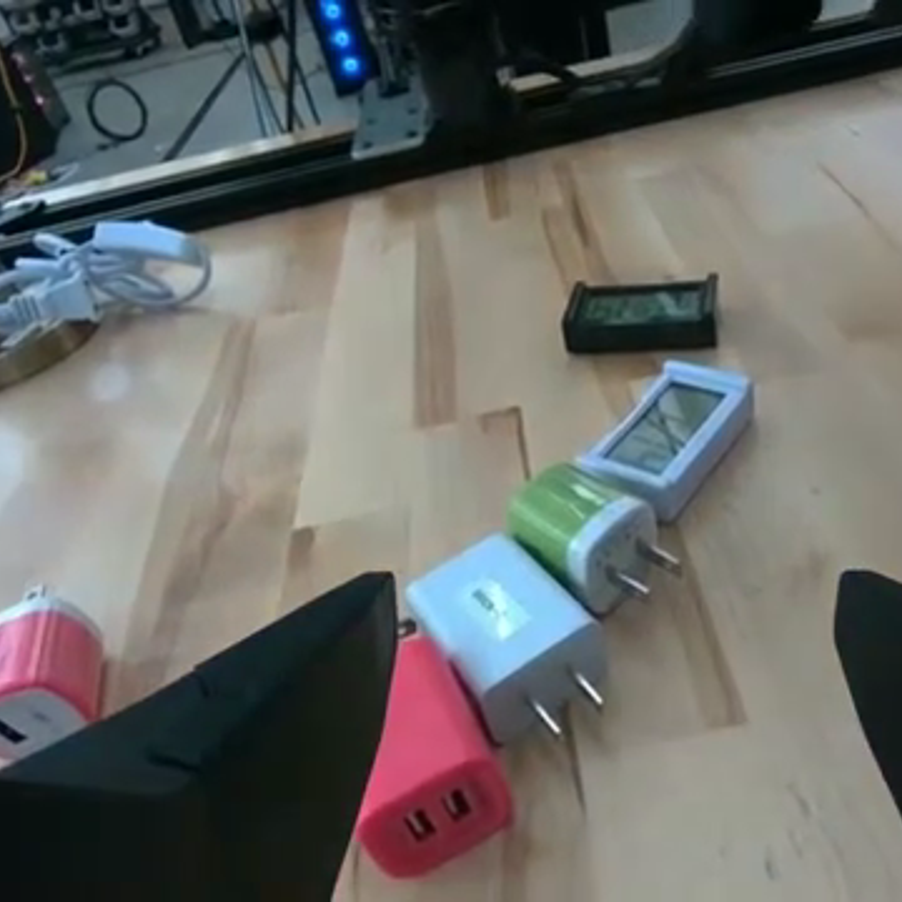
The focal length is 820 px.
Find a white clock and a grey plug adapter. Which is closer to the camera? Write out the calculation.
White clock: at (660, 452), depth ≈ 26.5 cm
Grey plug adapter: at (504, 622), depth ≈ 20.8 cm
Comparison: 20.8 < 26.5
Closer: grey plug adapter
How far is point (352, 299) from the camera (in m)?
0.419
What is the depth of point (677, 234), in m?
0.405
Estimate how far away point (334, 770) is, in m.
0.083
